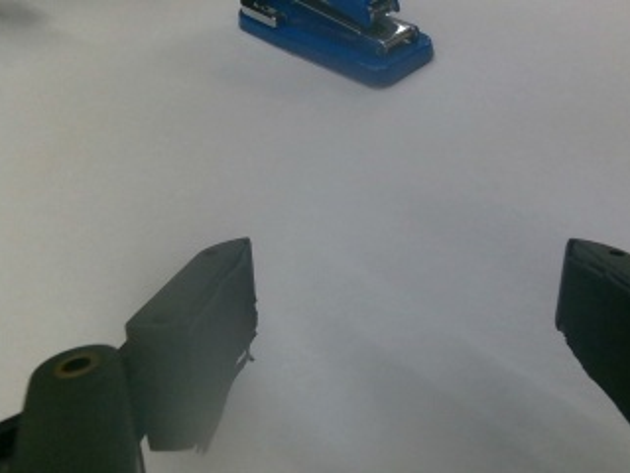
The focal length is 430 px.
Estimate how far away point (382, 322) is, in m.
0.140
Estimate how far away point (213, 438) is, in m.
0.121
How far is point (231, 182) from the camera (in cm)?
18.7
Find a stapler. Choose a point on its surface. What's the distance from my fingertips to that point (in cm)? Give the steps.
Where the fingertips would meet: pixel (401, 261), depth ≈ 11.2 cm
Stapler: pixel (337, 36), depth ≈ 23.8 cm
Forward = object depth - fingertip depth = 23.8 - 11.2 = 12.6 cm
Right of the fingertips ≈ -2.5 cm
Down from the fingertips ≈ -11.8 cm
Distance = sqrt(forward^2 + right^2 + down^2) = sqrt(12.6^2 + (-2.5)^2 + (-11.8)^2) = 17.4 cm
